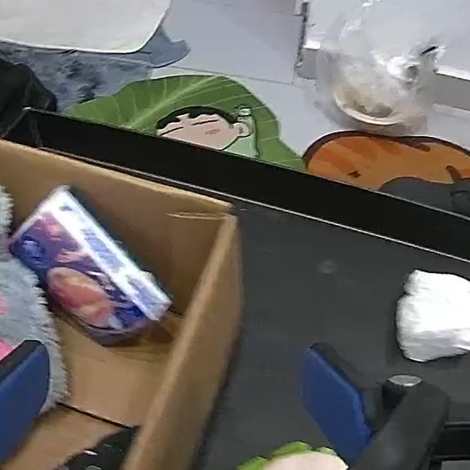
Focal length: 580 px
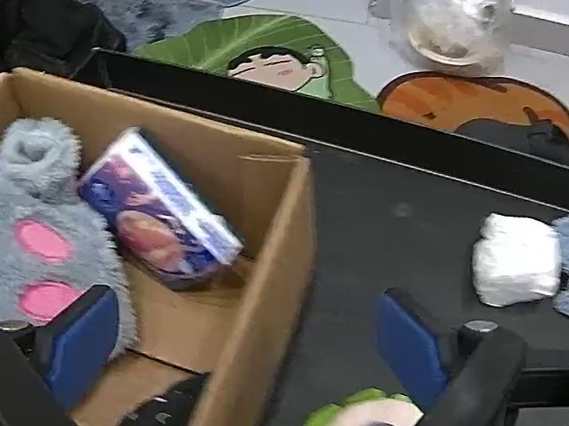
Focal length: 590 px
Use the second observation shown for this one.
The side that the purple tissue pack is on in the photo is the left.
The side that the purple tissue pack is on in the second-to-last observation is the left.
